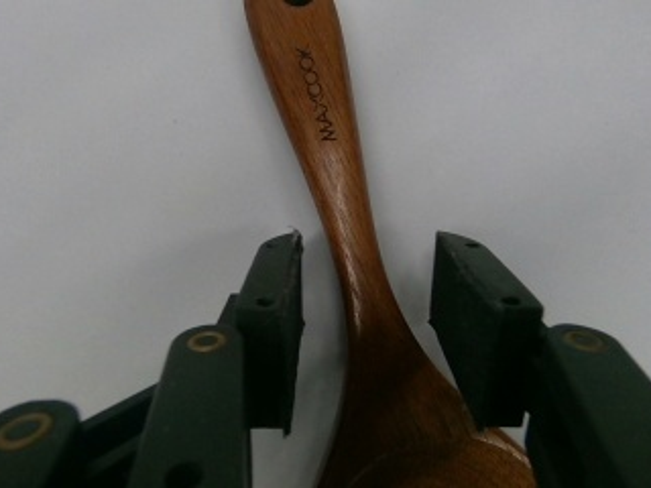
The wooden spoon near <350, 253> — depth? around 104 mm
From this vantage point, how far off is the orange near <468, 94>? can't see any orange
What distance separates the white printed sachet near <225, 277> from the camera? white printed sachet not found
